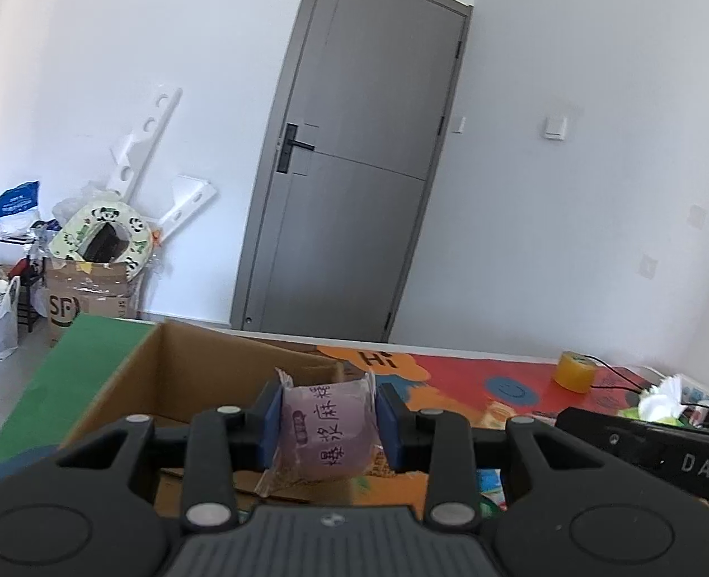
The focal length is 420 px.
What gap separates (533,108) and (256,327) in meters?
1.639

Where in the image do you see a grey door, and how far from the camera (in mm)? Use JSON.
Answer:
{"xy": [364, 161], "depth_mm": 1960}

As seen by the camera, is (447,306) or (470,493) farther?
(447,306)

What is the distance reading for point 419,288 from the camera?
2.074 metres

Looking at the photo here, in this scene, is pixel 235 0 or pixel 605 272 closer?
pixel 605 272

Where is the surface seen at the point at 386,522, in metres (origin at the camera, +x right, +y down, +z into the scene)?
(0.005, 0.036, 0.057)

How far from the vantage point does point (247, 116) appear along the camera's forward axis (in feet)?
5.647

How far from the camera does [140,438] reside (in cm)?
8.0

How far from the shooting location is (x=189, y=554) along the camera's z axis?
1.85 inches

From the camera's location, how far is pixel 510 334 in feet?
4.650

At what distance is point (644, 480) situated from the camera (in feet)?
0.195

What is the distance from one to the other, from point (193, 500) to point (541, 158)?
1.553 metres

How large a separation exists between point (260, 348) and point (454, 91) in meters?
2.040

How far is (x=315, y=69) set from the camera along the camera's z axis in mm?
1739

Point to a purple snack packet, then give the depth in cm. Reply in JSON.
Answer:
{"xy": [333, 443], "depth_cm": 13.2}

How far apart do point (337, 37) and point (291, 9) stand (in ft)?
0.842

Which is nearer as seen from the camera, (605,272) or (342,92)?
(605,272)

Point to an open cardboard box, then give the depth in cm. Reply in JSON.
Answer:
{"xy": [168, 368], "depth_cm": 32.3}

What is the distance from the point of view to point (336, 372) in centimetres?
33.2

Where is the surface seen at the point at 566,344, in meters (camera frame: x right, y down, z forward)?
(0.655, 0.168, 1.158)
